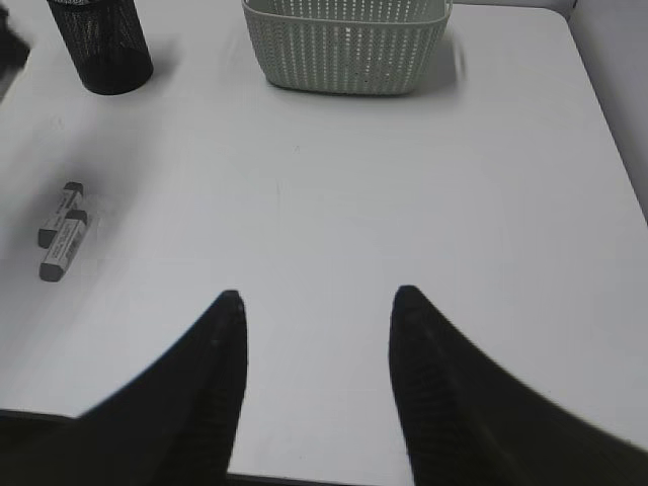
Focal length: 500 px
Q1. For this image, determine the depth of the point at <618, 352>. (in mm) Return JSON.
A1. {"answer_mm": 358}

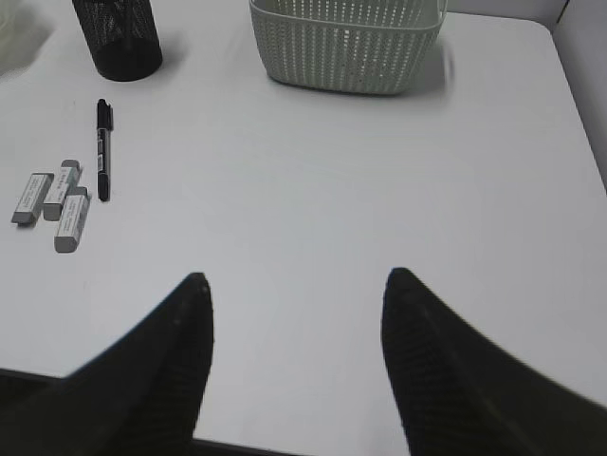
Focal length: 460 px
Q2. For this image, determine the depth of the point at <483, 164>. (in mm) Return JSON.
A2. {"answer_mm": 474}

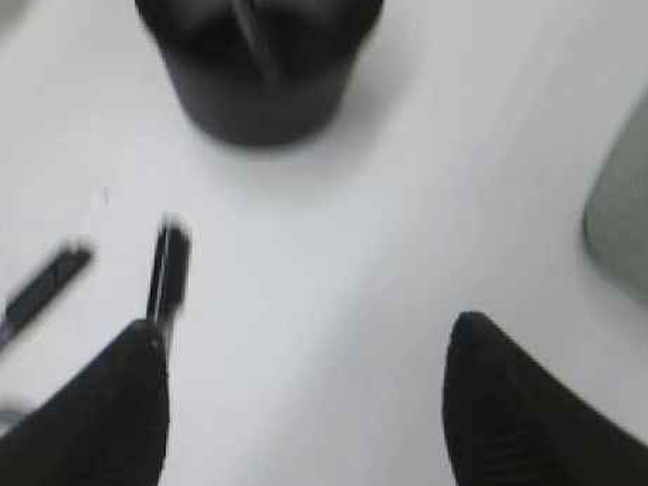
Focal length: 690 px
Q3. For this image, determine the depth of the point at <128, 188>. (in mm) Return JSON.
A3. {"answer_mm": 303}

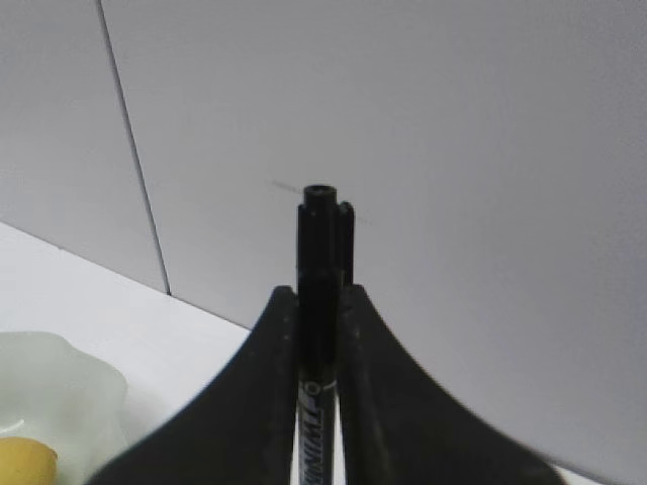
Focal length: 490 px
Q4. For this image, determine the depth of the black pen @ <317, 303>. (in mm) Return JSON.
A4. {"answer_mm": 111}

